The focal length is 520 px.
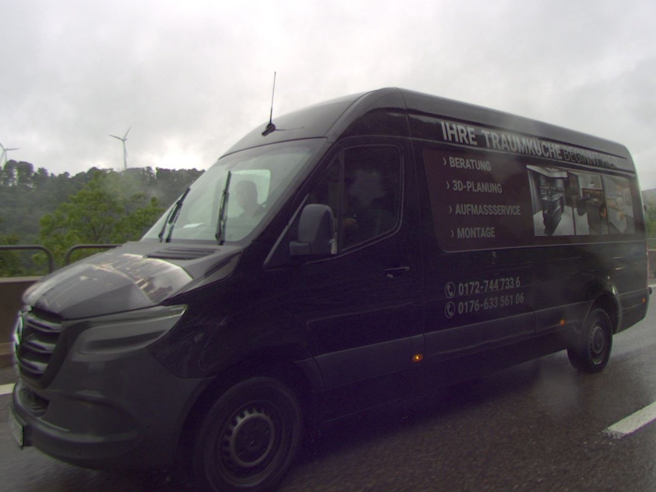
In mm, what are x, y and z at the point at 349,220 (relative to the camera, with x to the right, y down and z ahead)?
(135, -149, 3197)

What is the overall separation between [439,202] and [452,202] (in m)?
0.20

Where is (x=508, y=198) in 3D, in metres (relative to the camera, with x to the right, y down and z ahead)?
(1.59, -0.40, 4.52)

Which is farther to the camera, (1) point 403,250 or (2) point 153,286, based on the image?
(1) point 403,250

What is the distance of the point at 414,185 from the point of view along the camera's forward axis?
4039 mm

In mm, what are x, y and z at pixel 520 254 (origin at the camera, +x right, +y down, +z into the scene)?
(1664, 69, 4463)

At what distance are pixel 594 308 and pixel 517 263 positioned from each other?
60.3 inches

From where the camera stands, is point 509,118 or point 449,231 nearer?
point 449,231

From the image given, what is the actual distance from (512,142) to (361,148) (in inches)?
73.3

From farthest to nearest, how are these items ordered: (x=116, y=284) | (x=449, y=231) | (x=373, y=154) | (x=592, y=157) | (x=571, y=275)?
1. (x=592, y=157)
2. (x=571, y=275)
3. (x=449, y=231)
4. (x=373, y=154)
5. (x=116, y=284)

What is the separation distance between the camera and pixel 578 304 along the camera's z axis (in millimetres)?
5188

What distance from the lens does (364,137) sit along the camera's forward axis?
3.46 meters

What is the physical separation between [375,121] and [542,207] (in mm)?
2105

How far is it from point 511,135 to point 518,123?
29 cm

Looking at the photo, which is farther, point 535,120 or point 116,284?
point 535,120

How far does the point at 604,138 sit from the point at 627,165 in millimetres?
648

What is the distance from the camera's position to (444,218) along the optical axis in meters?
3.81

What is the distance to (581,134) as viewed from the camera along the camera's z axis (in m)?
5.50

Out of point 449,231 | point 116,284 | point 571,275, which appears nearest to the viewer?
point 116,284

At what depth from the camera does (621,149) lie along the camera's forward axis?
609 centimetres

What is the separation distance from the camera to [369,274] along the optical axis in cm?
327

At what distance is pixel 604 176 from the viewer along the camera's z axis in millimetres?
5768

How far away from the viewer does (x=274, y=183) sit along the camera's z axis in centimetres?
473
